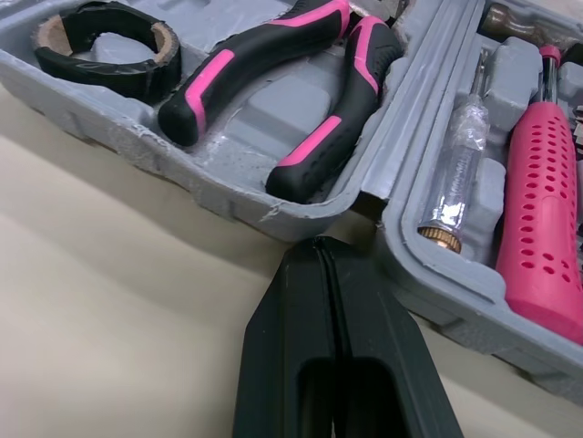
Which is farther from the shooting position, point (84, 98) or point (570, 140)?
point (570, 140)

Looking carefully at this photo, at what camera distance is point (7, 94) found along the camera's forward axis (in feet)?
0.380

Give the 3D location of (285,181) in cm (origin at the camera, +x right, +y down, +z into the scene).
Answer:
(-0.2, -1.1, 9.3)

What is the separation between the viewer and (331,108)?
12.6 centimetres

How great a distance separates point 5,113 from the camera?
0.111 meters

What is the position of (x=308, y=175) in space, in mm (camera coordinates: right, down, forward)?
(4, -13, 95)

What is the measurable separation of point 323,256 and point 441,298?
29mm

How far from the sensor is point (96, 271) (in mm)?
91

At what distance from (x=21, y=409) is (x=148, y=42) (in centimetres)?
11.4

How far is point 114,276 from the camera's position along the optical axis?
0.091 m

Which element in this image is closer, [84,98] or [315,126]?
[84,98]

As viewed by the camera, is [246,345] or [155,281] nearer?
[246,345]

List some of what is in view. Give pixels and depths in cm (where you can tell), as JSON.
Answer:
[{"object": "black tape roll", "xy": [105, 41], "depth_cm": 12.0}, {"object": "clear tester screwdriver", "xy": [455, 173]}]

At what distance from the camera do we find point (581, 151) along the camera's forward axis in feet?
0.439

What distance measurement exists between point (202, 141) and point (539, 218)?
0.103m

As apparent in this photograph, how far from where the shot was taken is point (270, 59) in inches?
4.97

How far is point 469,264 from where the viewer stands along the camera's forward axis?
3.50 inches

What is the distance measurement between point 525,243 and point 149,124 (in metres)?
0.110
